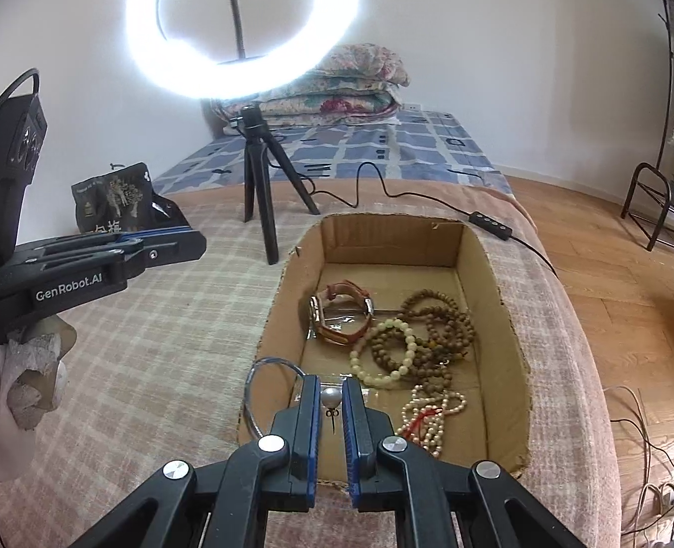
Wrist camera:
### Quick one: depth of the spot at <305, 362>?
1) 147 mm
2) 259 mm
2

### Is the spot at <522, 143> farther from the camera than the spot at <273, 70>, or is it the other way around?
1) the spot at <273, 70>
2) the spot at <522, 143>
2

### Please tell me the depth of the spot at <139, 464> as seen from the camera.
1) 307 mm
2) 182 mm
2

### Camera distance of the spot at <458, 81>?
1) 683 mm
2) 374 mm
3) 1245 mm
3

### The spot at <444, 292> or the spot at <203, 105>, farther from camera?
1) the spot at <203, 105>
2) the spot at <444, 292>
1

